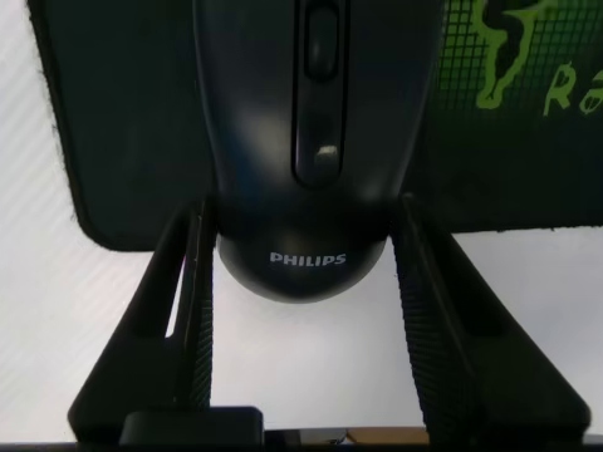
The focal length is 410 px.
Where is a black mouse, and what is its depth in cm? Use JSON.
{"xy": [317, 64], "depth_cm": 8.8}
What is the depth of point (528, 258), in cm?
18.9
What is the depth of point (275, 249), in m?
0.11
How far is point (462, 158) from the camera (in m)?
0.16
